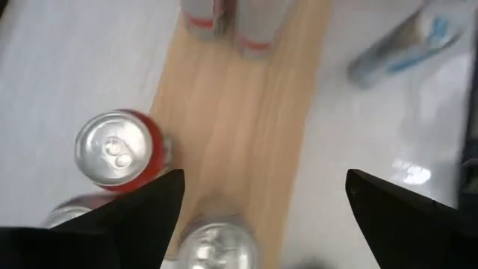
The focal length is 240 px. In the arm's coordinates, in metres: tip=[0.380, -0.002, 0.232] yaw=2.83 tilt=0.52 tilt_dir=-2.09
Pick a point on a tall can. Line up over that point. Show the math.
Tall can: at (123, 155)
Going straight down, the gripper lands at: (232, 178)
Error right in the picture ≈ -0.086 m
Error up in the picture ≈ 0.016 m
Picture right, in the arm's axes = (cos(yaw), sin(yaw)) = (cos(2.83), sin(2.83)) = (-0.952, 0.307)
Picture up, in the arm's axes = (-sin(yaw), cos(yaw)) = (-0.307, -0.952)
Move = error right · picture right + error up · picture up = -0.086 · (-0.952, 0.307) + 0.016 · (-0.307, -0.952) = (0.077, -0.042) m
Target = tip + move = (0.380, -0.002) + (0.077, -0.042) = (0.457, -0.044) m
Distance to move = √(0.077² + (-0.042)²) = 0.088 m
Lined up already (within 0.02 m)? 0.088 ≥ 0.02, so no
